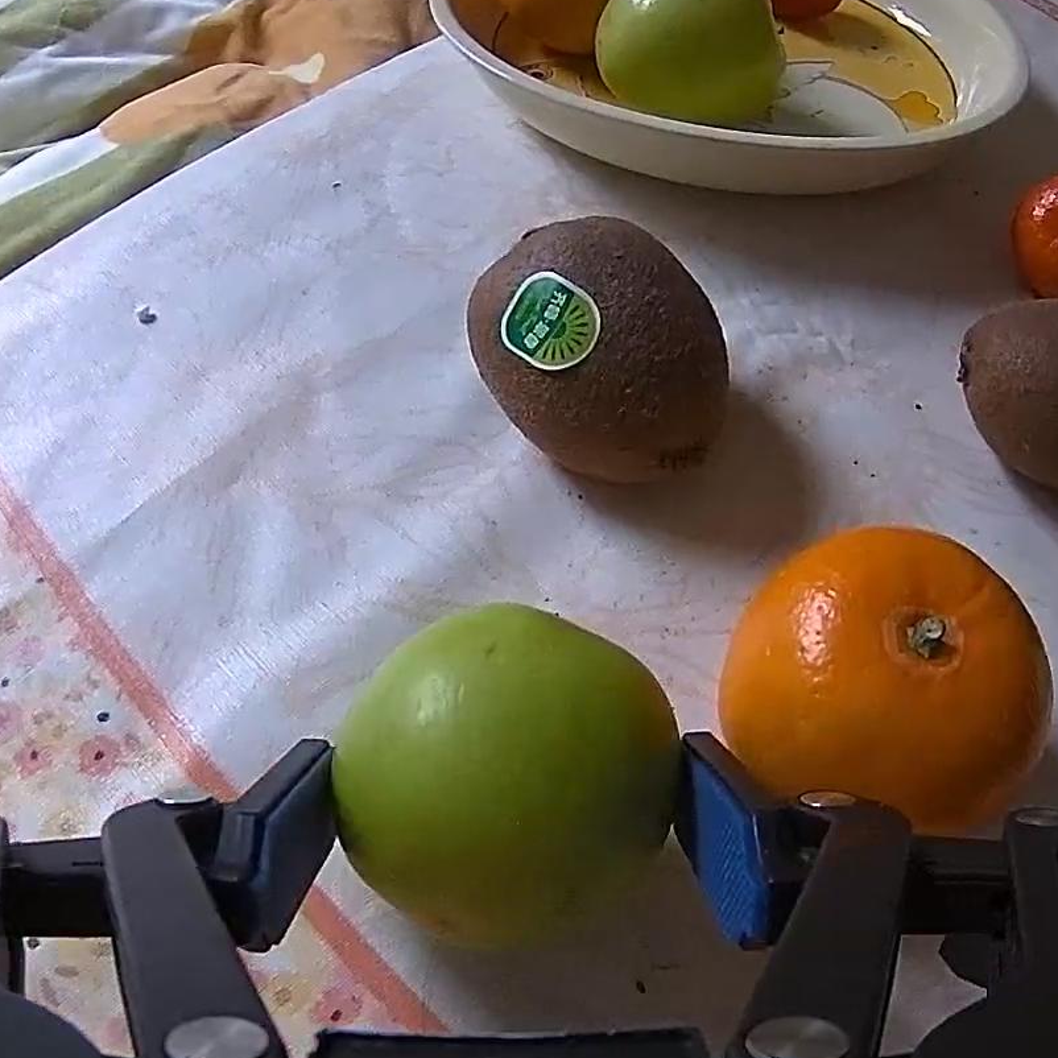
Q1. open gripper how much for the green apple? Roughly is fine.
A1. 47 millimeters.

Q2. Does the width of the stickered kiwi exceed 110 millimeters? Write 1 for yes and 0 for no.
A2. 0

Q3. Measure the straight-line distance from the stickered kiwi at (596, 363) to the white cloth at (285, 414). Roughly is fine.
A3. 79 millimeters.

